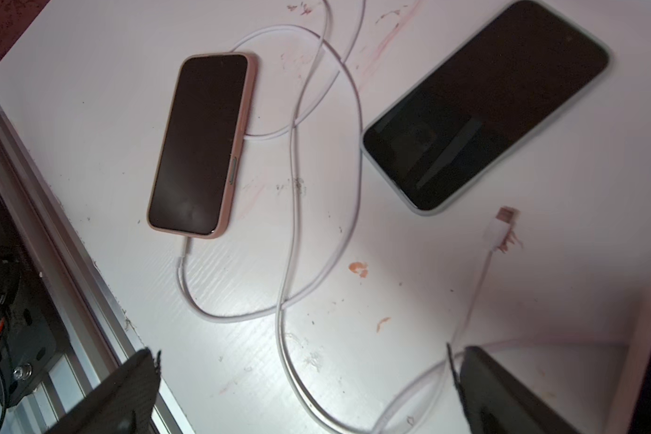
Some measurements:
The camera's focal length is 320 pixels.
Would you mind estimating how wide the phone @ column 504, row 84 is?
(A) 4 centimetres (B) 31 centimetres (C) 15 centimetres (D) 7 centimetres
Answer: D
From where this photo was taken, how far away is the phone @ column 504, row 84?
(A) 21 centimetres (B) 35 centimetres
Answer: A
